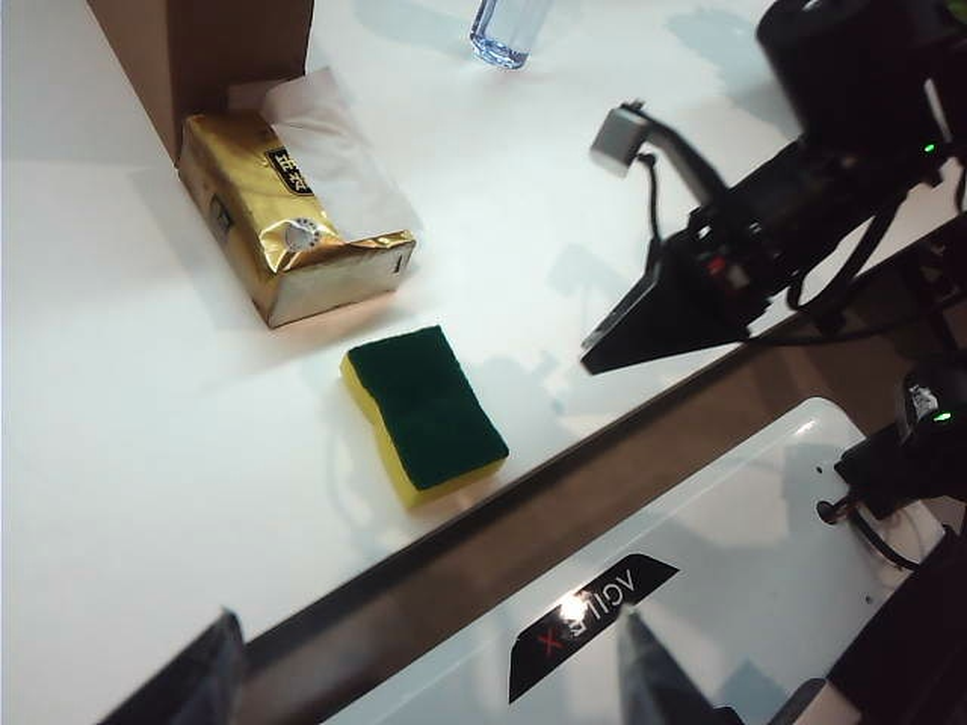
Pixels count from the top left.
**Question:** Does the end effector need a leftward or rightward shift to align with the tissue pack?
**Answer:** Left

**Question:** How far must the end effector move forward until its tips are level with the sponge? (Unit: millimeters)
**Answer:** 280 millimeters

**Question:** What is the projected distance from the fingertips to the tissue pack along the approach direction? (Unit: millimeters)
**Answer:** 325 millimeters

